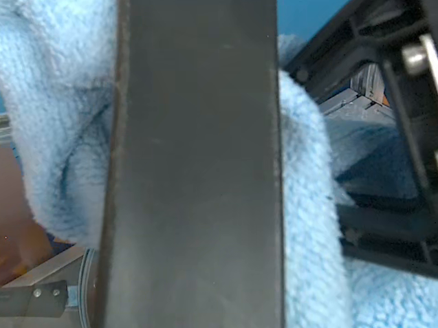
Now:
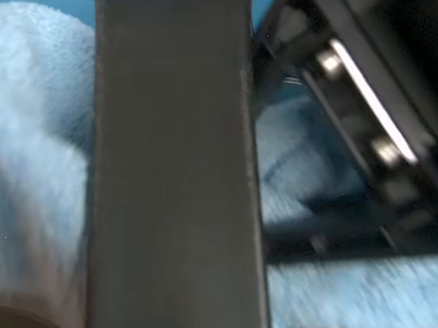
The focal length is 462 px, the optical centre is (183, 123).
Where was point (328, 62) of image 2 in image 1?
moved
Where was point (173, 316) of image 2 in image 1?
moved
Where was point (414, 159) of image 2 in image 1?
moved
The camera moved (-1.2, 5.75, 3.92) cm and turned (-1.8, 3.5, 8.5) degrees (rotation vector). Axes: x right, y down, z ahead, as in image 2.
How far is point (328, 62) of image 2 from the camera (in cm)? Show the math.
Match in image 1: it moved, so can't triangulate
Depth by eye ~ 10.1 cm
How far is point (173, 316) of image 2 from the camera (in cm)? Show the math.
Match in image 1: it moved, so can't triangulate
Depth by eye ~ 7.3 cm
